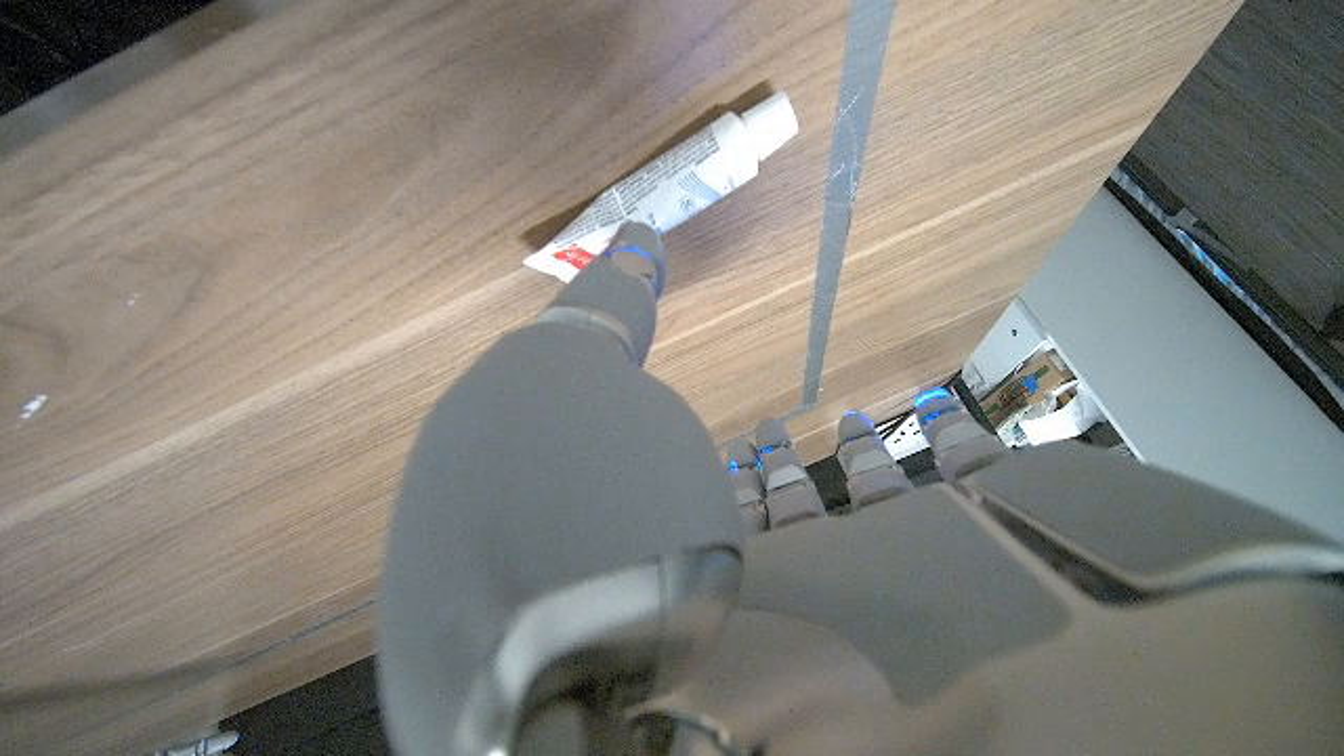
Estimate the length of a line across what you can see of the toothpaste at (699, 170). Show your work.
Real span: about 11.9 cm
Endpoints: (542, 270), (792, 112)
Span in pixels = sqrt((792 - 542)^2 + (270 - 112)^2) = 296 px
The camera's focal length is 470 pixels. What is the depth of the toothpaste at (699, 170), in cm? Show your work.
Depth = focal length * real span / span in pixels = 470 * 11.9 / 296 = 18.9 cm
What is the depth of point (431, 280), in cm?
20.8
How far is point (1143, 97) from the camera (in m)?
0.274
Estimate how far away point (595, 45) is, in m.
0.153
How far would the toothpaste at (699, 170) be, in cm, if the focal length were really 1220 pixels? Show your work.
Depth = focal length * real span / span in pixels = 1220 * 11.9 / 296 = 49.0 cm
